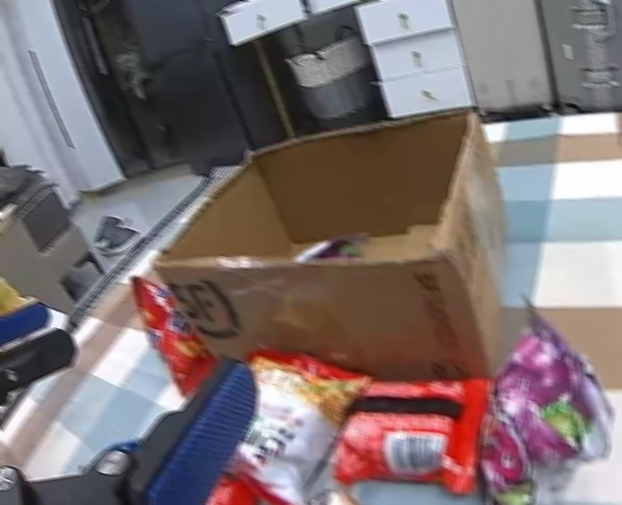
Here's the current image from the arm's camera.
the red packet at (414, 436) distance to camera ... 20 cm
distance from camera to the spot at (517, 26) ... 133 cm
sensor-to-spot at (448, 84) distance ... 161 cm
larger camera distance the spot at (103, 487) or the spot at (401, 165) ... the spot at (401, 165)
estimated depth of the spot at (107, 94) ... 274 cm
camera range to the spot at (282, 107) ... 215 cm
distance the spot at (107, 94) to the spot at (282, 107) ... 142 cm
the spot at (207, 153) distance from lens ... 245 cm
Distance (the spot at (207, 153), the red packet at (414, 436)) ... 242 cm
